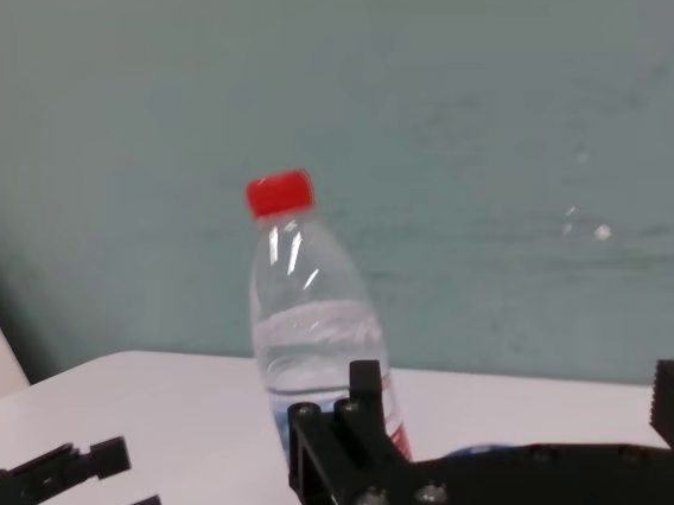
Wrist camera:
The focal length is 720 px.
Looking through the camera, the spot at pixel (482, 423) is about 544 mm away.
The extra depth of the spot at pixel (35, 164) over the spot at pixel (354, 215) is 368 mm.
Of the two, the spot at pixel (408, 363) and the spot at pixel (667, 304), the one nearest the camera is the spot at pixel (667, 304).
